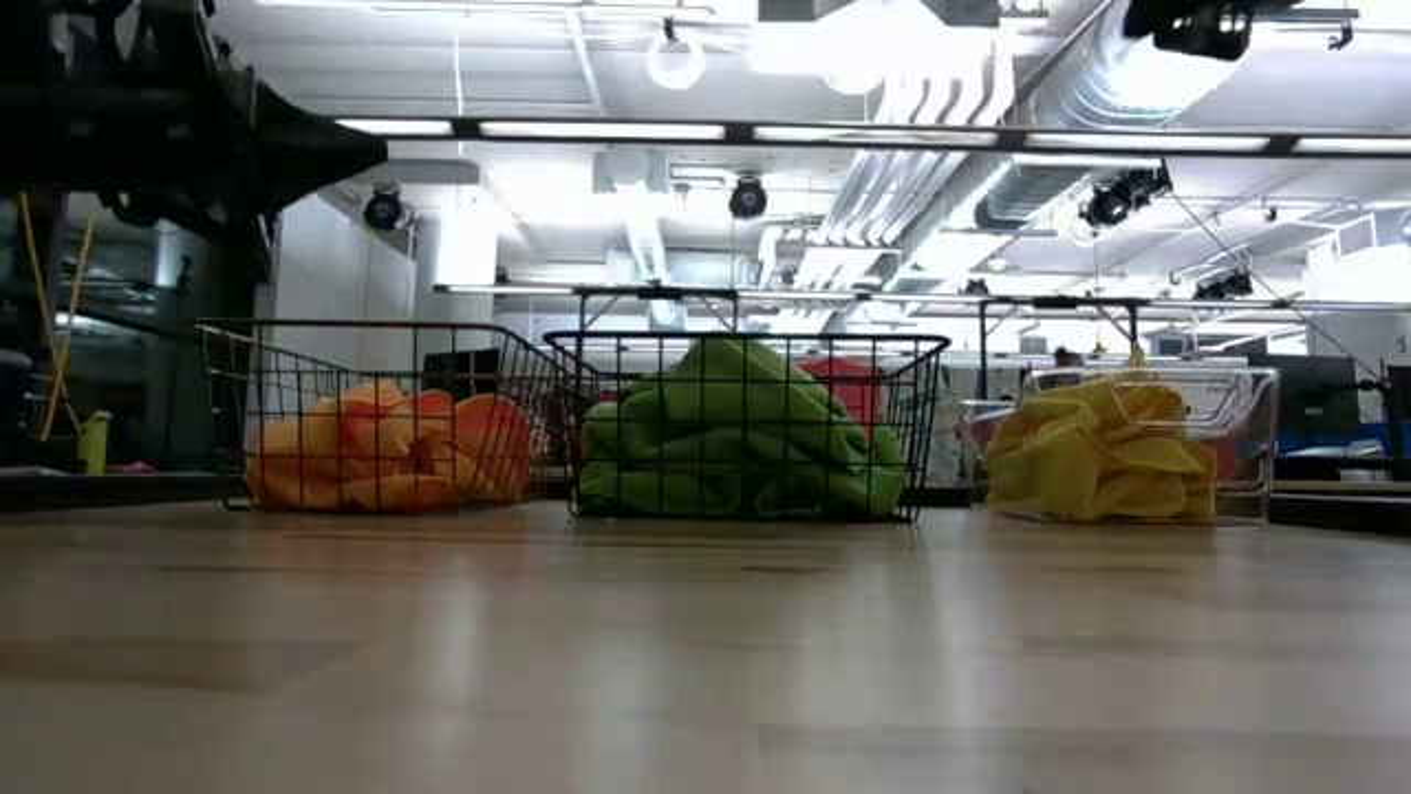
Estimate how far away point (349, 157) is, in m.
0.427
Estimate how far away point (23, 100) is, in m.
0.358
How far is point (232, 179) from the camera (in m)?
0.413
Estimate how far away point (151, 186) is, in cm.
39.3
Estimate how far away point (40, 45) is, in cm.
38.1
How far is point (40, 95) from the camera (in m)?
0.362
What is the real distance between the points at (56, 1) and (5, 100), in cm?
7.4
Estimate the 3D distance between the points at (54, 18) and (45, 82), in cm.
4.6
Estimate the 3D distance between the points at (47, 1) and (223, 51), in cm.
8.0
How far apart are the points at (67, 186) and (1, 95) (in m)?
0.046
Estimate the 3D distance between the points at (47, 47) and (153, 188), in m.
0.087
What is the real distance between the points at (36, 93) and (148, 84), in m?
0.049
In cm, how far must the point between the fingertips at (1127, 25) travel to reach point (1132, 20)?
0.5
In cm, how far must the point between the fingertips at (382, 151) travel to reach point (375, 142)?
0.6
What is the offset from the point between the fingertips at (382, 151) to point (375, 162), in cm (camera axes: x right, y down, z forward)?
-0.3, 0.8, -0.3
